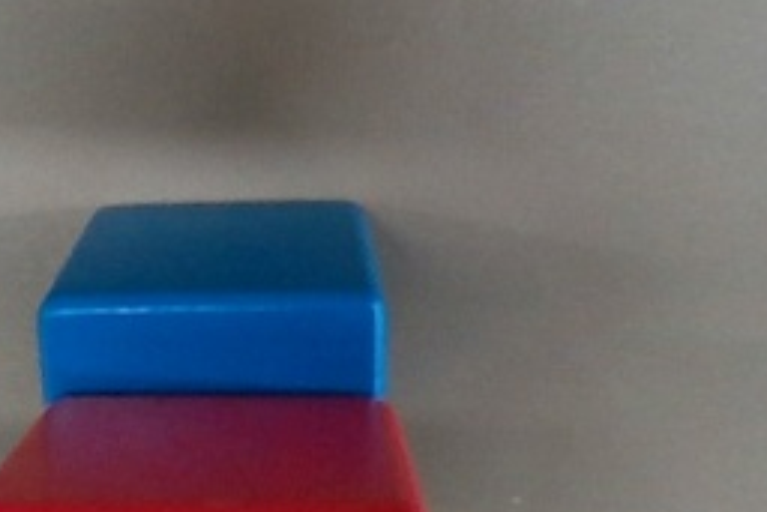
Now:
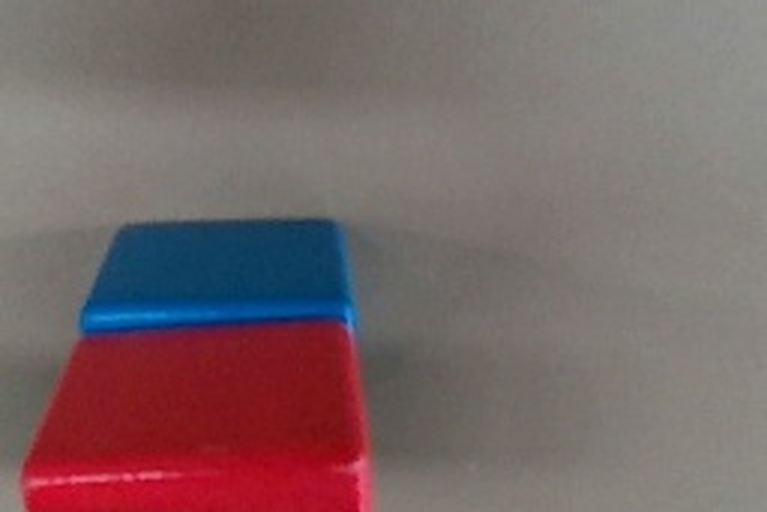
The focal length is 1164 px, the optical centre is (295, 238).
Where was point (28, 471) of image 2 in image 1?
out of view
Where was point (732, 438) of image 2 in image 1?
out of view
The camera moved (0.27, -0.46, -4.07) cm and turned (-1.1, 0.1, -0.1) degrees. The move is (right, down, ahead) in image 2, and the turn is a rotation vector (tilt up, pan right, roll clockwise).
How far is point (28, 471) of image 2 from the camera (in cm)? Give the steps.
In image 1: out of view, so can't triangulate
Depth ~ 16.2 cm
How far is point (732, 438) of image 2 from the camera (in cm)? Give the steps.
In image 1: out of view, so can't triangulate
Depth ~ 26.7 cm
